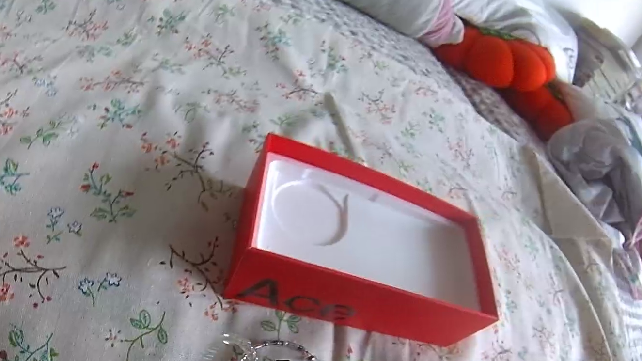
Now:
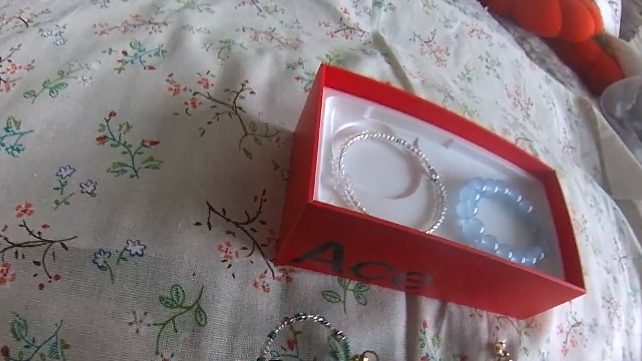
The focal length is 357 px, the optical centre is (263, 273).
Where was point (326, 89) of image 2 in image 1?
[271, 155]
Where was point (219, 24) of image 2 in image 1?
[188, 86]
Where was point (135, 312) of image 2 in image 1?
[111, 330]
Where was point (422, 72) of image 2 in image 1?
[365, 131]
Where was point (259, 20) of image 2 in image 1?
[223, 82]
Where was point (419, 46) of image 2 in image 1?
[367, 105]
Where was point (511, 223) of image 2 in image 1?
[430, 265]
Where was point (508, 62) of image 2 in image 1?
[452, 116]
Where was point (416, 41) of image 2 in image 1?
[365, 100]
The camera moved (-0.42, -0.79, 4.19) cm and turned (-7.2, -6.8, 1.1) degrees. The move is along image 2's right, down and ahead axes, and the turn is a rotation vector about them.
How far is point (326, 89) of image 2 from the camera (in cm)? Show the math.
Same point in image 1: (271, 155)
Lens distortion: too large to triangulate
Depth ~ 17.0 cm
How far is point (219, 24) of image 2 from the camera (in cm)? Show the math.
Same point in image 1: (188, 86)
Lens distortion: too large to triangulate
Depth ~ 24.5 cm
